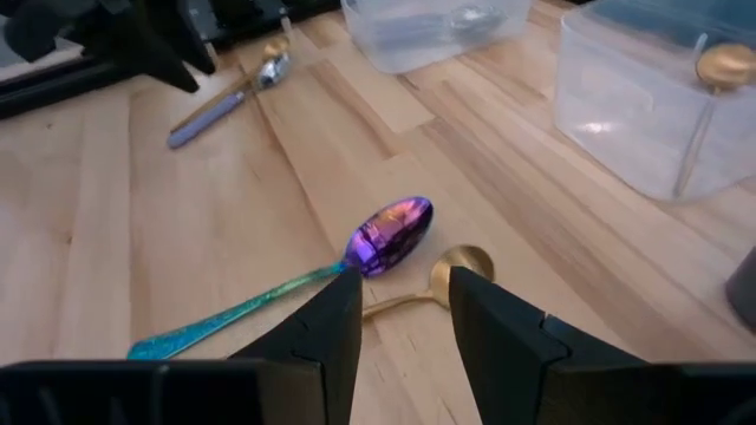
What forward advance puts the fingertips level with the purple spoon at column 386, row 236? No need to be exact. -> About 116 mm.
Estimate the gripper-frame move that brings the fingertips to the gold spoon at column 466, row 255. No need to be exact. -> It's 41 mm right, 44 mm down and 103 mm forward in the gripper's frame.
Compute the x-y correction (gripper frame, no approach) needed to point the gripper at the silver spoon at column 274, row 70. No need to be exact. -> You'd go 122 mm left and 56 mm up.
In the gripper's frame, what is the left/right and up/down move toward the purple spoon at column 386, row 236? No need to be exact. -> You'd move 4 mm left and 38 mm down.
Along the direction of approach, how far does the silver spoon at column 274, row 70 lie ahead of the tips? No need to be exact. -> I'd say 356 mm.
